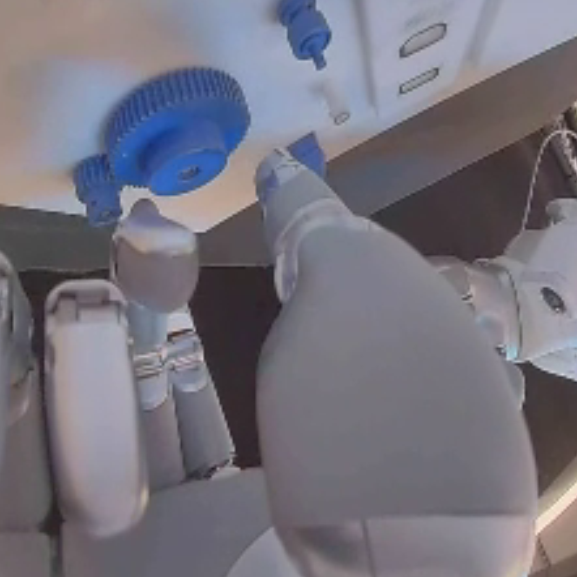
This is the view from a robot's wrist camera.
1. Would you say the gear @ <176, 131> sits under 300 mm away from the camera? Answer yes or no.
yes
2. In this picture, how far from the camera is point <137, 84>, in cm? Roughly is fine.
Roughly 11 cm from the viewpoint.
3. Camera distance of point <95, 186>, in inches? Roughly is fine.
I'd estimate 5 in.
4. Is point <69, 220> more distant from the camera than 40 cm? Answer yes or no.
no
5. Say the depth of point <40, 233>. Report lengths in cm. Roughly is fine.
Its depth is about 18 cm.
